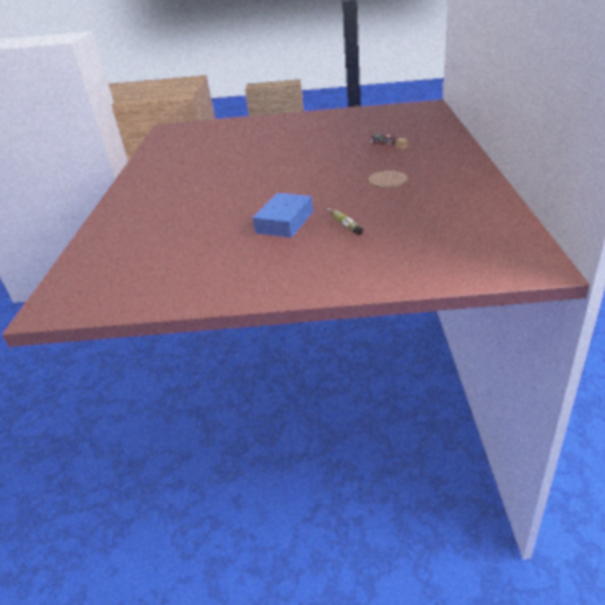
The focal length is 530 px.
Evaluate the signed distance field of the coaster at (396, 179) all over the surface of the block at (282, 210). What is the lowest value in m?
0.182 m.
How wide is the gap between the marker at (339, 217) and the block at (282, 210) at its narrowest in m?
0.034 m.
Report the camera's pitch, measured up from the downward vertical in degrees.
55°.
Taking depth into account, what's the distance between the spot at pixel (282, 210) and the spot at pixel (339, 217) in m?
0.118 m.
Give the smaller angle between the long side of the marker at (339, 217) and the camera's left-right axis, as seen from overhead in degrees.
63°.
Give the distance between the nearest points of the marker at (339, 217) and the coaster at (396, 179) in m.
0.163 m.
